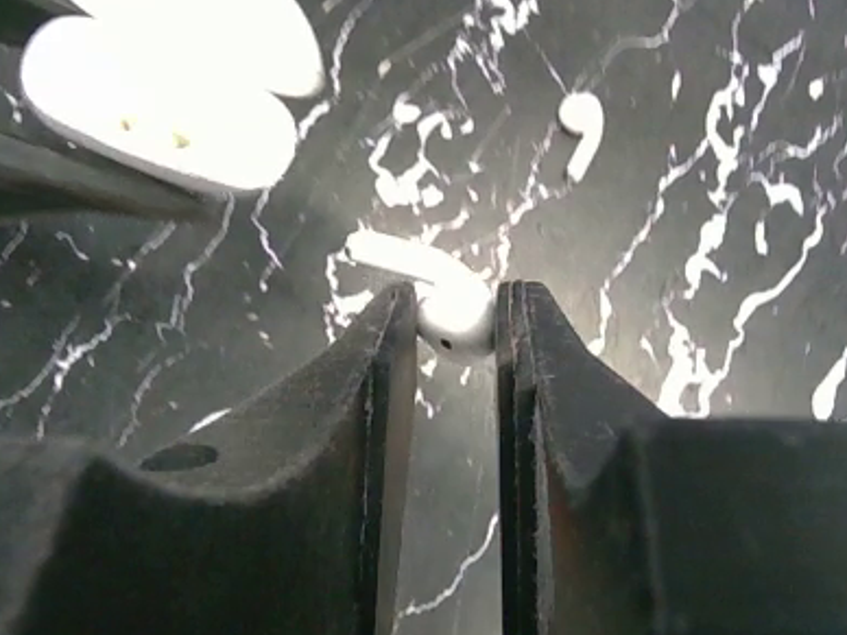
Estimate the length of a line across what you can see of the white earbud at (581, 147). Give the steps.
Physical size ≈ 3.3 cm
Opposite edges: (581, 92), (581, 177)
Size in pixels = 177 - 92 = 85 px
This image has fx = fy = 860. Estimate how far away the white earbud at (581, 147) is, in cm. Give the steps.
Depth = focal length * physical size / size in pixels = 860 * 3.3 / 85 = 33.4 cm
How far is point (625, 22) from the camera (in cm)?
34.8
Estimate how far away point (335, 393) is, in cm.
9.1
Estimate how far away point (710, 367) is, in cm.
32.5
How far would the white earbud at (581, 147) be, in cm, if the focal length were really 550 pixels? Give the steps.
Depth = focal length * physical size / size in pixels = 550 * 3.3 / 85 = 21.4 cm
